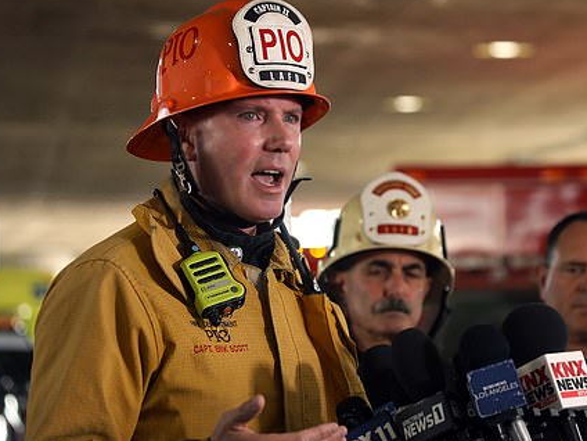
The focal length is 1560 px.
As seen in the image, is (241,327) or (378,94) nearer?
(241,327)

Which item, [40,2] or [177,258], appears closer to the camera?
[177,258]

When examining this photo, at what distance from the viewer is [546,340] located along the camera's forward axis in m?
3.66

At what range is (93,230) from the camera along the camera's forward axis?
55891 millimetres

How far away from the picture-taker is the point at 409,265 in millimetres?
6588

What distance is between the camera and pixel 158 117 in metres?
3.83

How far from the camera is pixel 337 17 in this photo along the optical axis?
59.7 feet

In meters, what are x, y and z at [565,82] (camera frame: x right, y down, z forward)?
(4.03, -2.04, 23.11)

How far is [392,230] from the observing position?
6781 millimetres

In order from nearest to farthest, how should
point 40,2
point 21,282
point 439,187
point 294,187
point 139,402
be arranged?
point 139,402, point 294,187, point 439,187, point 40,2, point 21,282

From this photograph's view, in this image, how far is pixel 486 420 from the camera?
343 centimetres

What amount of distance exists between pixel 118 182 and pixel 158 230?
114ft

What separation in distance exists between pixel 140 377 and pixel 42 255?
2738 inches

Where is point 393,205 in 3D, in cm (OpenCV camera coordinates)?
(45, -7, 699)

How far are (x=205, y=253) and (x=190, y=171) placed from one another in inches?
10.8

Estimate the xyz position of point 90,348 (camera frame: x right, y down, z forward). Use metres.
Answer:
(-0.42, 0.27, 3.26)

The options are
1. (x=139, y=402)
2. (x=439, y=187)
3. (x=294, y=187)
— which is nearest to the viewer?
(x=139, y=402)

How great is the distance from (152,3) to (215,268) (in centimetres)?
1416

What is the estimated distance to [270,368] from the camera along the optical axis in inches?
140

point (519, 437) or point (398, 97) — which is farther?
point (398, 97)

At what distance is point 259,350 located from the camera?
11.6 feet

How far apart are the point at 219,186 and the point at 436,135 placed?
26.0m

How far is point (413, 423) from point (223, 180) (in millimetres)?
708
